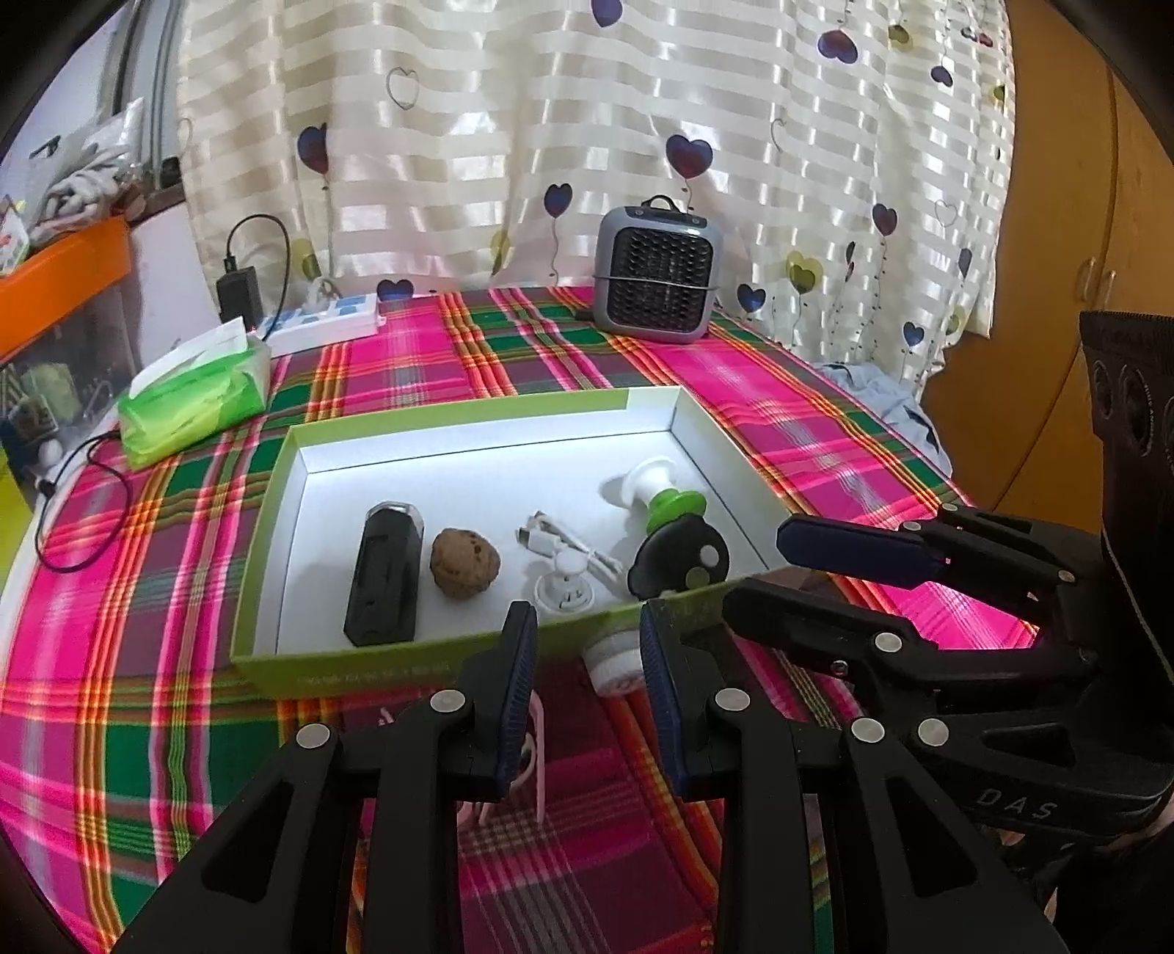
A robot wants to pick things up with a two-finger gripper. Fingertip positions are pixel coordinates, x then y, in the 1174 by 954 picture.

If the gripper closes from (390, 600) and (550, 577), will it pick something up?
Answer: No

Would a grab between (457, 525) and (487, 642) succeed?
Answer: Yes

